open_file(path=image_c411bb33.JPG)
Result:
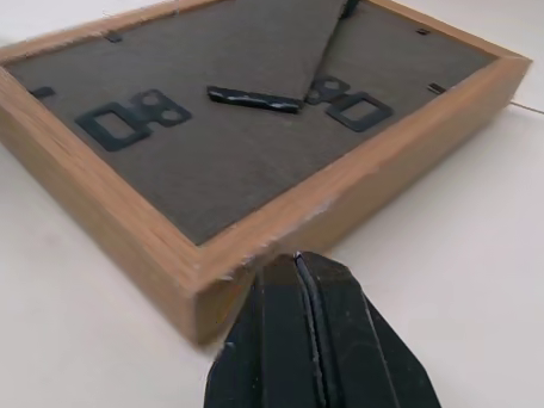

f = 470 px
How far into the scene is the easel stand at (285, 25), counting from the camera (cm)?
By my estimate, the easel stand at (285, 25) is 17.5 cm from the camera.
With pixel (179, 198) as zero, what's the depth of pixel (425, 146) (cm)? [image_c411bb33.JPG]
The range offset of pixel (425, 146) beyond pixel (179, 198) is 4.4 cm.
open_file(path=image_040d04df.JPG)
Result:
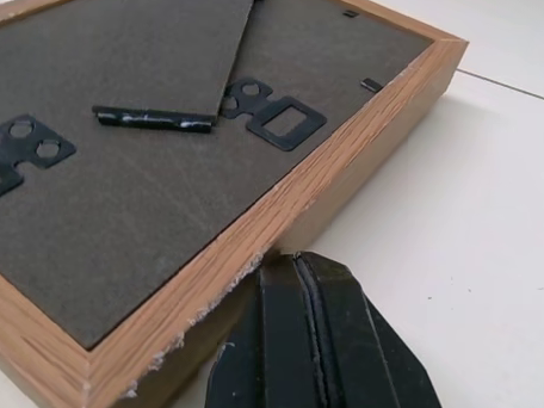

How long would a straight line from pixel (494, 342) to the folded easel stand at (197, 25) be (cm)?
In the real scene, pixel (494, 342) and the folded easel stand at (197, 25) are separated by 12.3 cm, point to point.
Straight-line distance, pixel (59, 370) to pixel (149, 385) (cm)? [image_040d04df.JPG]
The vector from pixel (59, 370) to pixel (149, 385) has a length of 1.4 cm.
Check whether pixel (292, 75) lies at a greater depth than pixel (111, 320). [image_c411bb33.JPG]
yes
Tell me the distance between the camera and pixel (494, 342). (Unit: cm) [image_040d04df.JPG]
From the lens, pixel (494, 342) is about 11.7 cm away.
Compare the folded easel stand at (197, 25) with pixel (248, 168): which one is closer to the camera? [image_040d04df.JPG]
Between the folded easel stand at (197, 25) and pixel (248, 168), the lens is nearest to pixel (248, 168).
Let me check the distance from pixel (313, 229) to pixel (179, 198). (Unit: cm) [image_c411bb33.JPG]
Pixel (313, 229) and pixel (179, 198) are 3.4 cm apart.
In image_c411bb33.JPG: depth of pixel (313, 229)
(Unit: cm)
In camera coordinates, pixel (313, 229) has a depth of 11.7 cm.
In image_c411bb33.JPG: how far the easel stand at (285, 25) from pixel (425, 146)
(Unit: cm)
As the crow flies, the easel stand at (285, 25) to pixel (425, 146) is 6.8 cm.
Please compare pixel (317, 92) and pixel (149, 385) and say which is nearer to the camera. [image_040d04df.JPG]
Comparing pixel (317, 92) with pixel (149, 385), the nearer to the camera is pixel (149, 385).
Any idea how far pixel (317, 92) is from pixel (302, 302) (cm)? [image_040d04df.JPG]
Pixel (317, 92) and pixel (302, 302) are 7.8 cm apart.
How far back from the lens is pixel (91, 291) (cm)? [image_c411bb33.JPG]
Along the camera's viewing axis, pixel (91, 291) is 12.4 cm out.
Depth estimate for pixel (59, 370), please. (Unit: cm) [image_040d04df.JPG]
The distance between the camera and pixel (59, 370) comes out to 6.9 cm.
